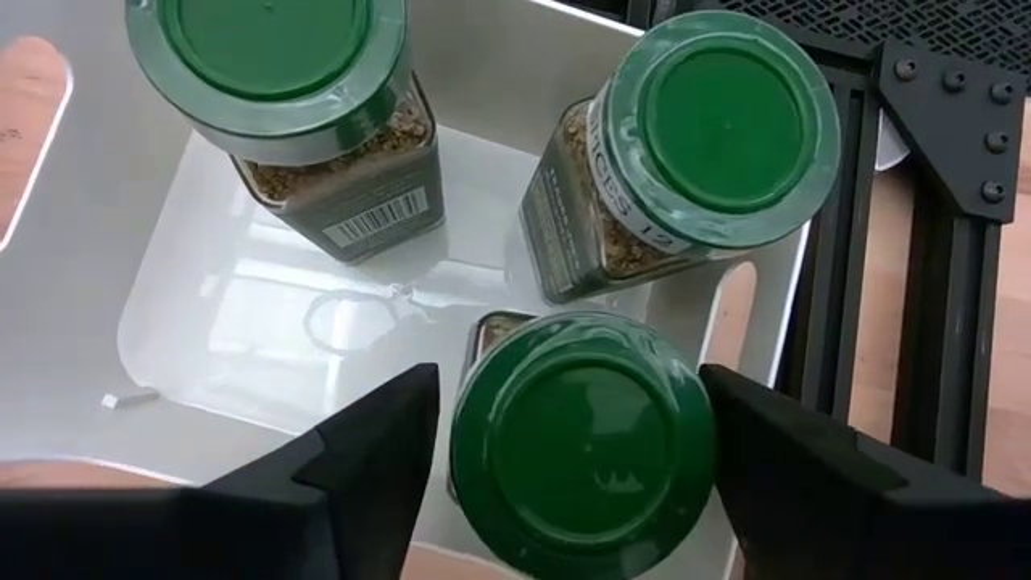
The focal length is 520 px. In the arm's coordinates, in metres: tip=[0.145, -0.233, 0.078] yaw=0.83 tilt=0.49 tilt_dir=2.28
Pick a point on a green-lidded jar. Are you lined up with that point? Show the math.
Green-lidded jar: pixel (583, 439)
Spot straight below the gripper: (568, 380)
Error right in the picture ≈ -0.002 m
Error up in the picture ≈ -0.008 m
Picture right, in the arm's axes = (cos(yaw), sin(yaw)) = (cos(0.83), sin(0.83)) = (0.675, 0.738)
Picture up, in the arm's axes = (-sin(yaw), cos(yaw)) = (-0.738, 0.675)
Move = error right × picture right + error up × picture up = -0.002 × (0.675, 0.738) + (-0.008) × (-0.738, 0.675) = (0.005, -0.007) m
Target = tip + move = (0.145, -0.233) + (0.005, -0.007) = (0.150, -0.240) m
Distance to move = √(0.005² + (-0.007)²) = 0.009 m
Lined up (within 0.02 m)? 0.009 < 0.02, so yes
